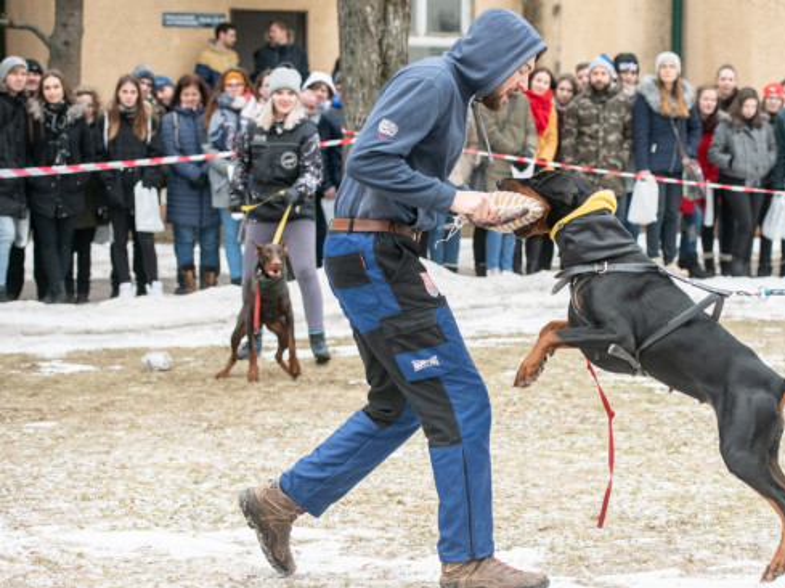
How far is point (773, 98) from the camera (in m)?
13.883
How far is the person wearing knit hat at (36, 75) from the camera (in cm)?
1155.9
